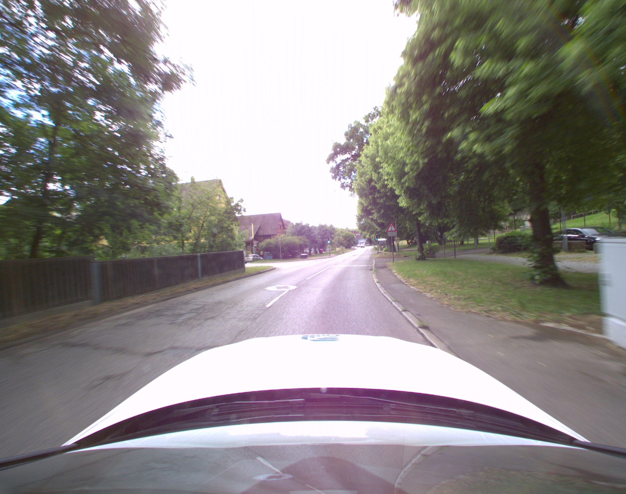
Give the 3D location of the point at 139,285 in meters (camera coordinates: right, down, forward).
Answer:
(-5.06, 1.11, 6.65)

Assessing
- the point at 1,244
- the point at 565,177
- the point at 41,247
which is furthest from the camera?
the point at 41,247

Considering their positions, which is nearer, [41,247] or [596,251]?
[596,251]

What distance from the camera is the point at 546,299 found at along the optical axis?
15.3 feet

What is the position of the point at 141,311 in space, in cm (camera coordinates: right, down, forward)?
(-431, 159, 576)

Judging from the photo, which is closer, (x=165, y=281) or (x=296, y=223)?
(x=165, y=281)

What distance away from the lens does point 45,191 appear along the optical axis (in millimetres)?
7217

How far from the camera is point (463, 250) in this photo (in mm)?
24814

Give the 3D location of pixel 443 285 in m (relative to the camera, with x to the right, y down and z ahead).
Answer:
(3.95, 1.23, 7.34)

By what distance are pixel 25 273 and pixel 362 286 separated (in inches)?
339

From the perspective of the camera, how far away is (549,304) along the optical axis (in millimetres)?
4507

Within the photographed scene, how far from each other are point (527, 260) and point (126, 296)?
10.5 metres

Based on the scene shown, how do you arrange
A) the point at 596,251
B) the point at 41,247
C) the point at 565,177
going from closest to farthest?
the point at 596,251 < the point at 565,177 < the point at 41,247

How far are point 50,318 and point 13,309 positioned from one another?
53 cm

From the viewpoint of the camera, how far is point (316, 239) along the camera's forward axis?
1758 inches

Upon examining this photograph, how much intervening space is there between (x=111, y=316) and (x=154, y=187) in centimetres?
341

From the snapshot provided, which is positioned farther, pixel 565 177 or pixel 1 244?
pixel 565 177

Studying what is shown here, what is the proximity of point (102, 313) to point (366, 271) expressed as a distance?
12.0 m

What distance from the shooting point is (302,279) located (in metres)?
11.4

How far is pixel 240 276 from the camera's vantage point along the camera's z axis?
1191 cm

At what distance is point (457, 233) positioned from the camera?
30.0ft

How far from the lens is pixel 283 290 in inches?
336

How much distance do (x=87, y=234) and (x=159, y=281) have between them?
11.3ft
